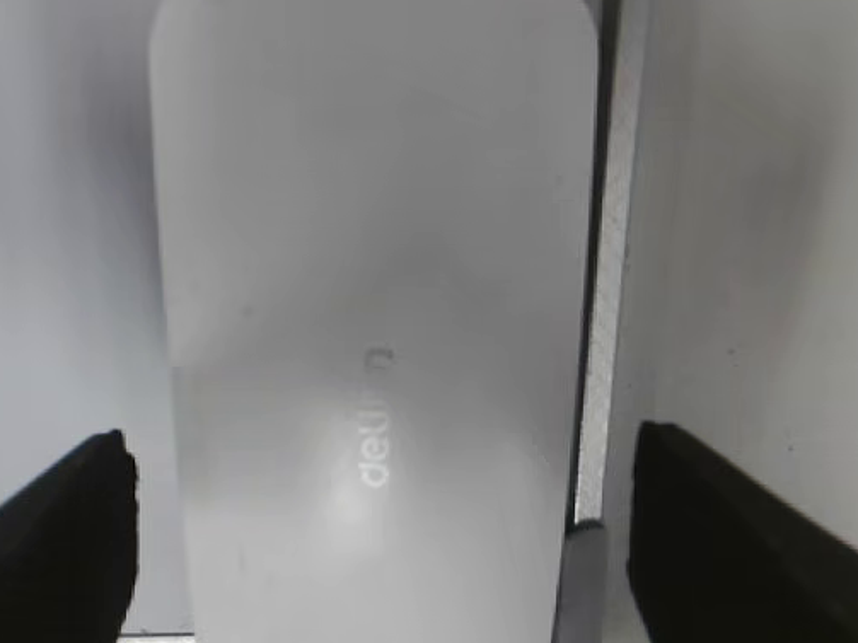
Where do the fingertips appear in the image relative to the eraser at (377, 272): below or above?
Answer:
below
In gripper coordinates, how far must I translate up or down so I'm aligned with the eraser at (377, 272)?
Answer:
up by 2.7 centimetres
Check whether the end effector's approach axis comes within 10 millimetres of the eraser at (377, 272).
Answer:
no
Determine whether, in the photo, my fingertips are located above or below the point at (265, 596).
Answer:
above
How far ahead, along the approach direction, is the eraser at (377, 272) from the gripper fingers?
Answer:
1.6 centimetres
